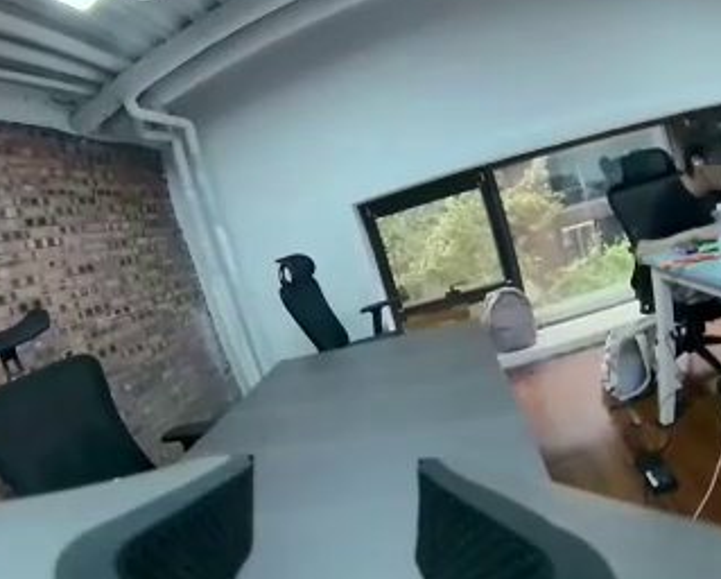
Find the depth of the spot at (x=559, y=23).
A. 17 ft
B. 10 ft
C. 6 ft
C

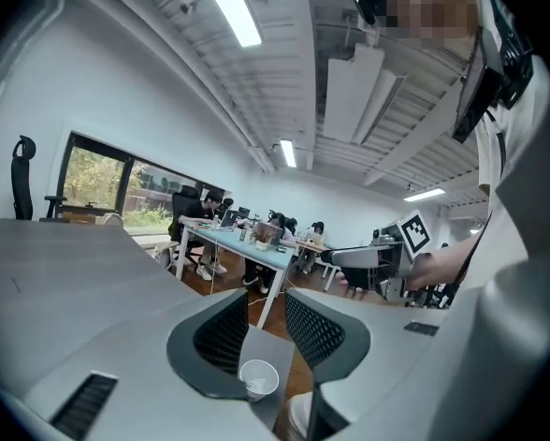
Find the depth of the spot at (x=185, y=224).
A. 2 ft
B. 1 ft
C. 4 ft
C

